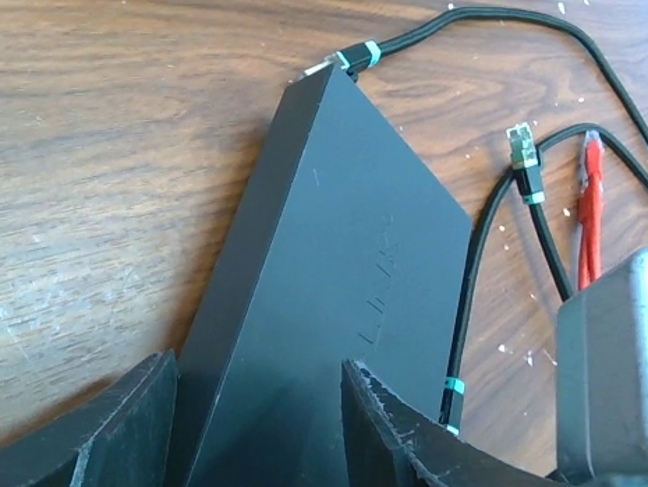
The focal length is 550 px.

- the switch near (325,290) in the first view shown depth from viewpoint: 16.7 cm
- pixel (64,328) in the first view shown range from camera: 14.7 cm
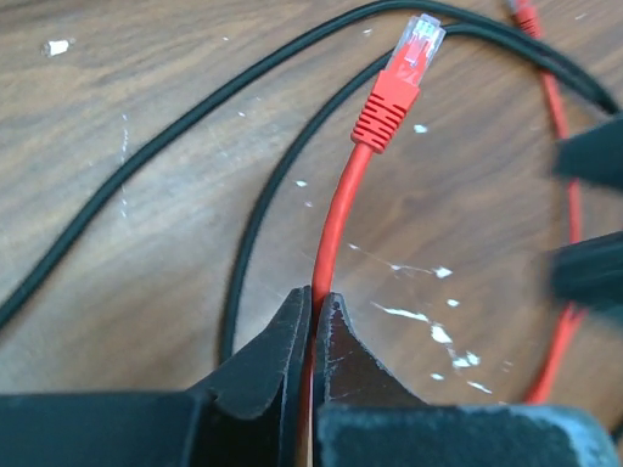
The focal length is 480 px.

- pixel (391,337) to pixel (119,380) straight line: 13.2 cm
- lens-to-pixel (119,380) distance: 20.4 cm
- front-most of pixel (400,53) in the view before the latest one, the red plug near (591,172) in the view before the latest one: Pixel (400,53) in the view before the latest one
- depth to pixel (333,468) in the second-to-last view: 15.5 cm
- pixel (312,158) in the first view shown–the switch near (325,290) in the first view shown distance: 4.2 cm
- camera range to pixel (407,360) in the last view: 25.5 cm
